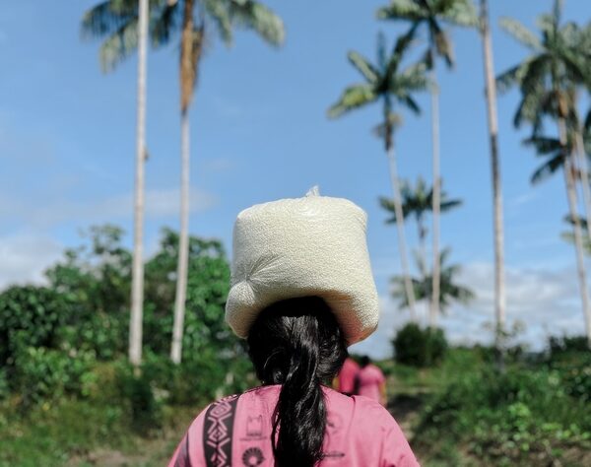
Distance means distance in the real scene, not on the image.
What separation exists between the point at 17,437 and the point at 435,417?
7.33m

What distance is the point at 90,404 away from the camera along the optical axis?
45.0 feet

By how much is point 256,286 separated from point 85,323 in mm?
18972

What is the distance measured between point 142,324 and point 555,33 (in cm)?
1955

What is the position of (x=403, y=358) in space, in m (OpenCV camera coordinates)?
(3.86, 4.46, 25.53)

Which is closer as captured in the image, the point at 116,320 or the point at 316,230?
the point at 316,230

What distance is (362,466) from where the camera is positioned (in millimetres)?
1558

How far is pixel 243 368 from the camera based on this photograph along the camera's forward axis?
15.9 meters

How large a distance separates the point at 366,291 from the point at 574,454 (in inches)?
344

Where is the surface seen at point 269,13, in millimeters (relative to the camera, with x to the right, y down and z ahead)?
(-757, -6387, 20719)

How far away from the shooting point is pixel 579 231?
29.0 m

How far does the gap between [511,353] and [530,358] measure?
6.95 m

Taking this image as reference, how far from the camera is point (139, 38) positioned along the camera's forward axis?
18.5 meters

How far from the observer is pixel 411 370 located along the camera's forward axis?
941 inches

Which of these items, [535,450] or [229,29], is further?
[229,29]

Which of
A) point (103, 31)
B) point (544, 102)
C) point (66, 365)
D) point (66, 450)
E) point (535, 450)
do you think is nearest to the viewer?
point (535, 450)

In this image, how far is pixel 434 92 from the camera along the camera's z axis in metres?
30.8

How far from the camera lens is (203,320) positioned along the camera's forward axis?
73.5 ft

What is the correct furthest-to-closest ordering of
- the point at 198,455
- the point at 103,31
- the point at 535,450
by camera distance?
the point at 103,31, the point at 535,450, the point at 198,455

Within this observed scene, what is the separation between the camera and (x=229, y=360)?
16750 mm

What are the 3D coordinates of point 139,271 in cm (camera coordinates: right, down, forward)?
(-369, 90, 1688)

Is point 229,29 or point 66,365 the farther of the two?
point 229,29

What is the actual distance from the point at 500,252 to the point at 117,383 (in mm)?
9238
